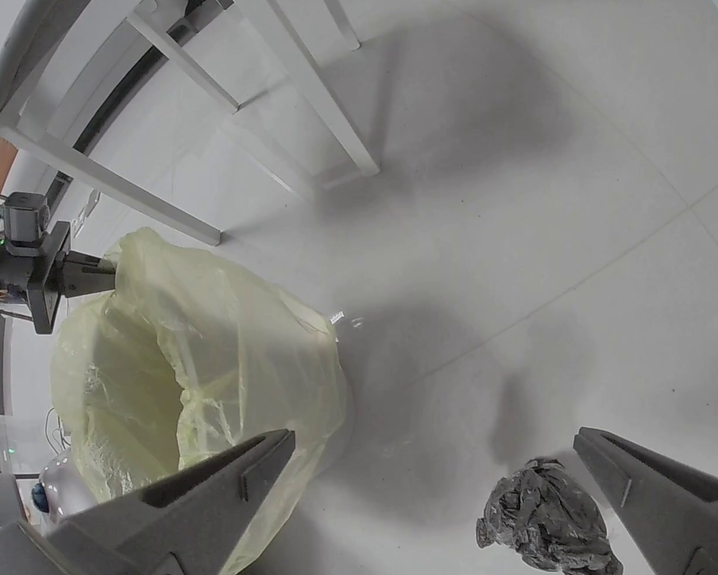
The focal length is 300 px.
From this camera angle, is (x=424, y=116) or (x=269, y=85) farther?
(x=269, y=85)

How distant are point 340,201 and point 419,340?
0.243 metres

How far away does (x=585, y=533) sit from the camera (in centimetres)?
12.2

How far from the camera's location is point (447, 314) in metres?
0.346

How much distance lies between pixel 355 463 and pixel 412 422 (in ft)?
0.317

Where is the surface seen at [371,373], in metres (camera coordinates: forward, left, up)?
(0.374, -0.014, -0.108)

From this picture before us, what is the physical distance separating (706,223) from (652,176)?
95 mm

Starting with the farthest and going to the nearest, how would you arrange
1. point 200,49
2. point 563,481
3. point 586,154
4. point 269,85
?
point 200,49 → point 269,85 → point 586,154 → point 563,481

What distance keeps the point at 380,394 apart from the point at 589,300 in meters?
0.273

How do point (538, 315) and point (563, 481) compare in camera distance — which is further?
point (538, 315)

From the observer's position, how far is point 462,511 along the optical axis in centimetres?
28.4

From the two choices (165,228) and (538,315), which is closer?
(538,315)

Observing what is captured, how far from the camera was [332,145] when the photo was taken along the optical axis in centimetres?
50.1

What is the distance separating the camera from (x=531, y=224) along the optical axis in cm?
32.1

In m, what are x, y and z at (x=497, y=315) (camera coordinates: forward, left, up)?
(0.318, -0.156, -0.032)

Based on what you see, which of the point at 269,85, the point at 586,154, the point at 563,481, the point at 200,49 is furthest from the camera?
the point at 200,49

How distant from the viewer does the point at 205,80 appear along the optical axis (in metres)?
0.594

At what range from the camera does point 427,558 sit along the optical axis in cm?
28.7

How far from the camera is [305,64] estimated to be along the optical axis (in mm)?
268

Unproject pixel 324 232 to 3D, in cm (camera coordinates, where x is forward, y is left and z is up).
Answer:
(45.9, 5.4, 8.3)

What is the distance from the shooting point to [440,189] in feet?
1.273

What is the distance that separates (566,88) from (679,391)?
452 millimetres

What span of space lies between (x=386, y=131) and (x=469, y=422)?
43.8 centimetres
